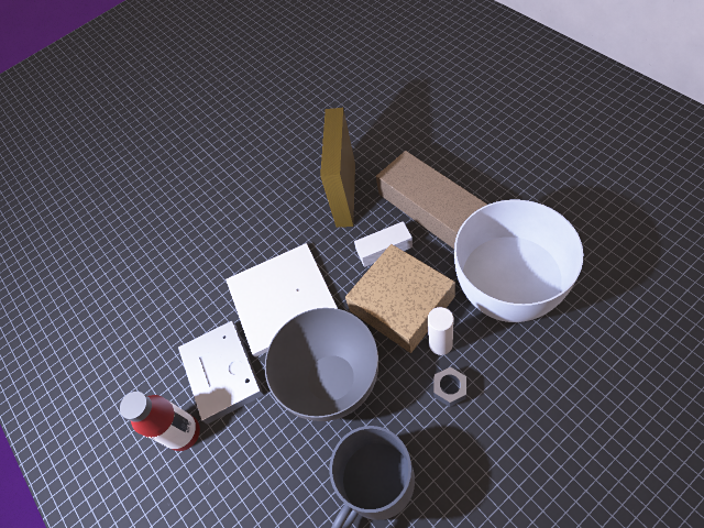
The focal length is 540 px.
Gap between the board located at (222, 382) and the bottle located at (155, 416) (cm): 1.0
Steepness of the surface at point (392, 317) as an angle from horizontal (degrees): 0
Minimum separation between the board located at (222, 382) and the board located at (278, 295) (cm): 0.8
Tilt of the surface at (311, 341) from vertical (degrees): 42
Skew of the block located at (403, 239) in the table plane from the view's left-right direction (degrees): 21
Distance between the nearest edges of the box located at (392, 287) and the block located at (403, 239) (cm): 0.8
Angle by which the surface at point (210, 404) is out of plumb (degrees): 90
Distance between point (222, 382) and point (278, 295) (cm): 14.1
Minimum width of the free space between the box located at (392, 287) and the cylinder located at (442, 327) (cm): 0.9
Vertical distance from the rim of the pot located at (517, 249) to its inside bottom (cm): 7.1
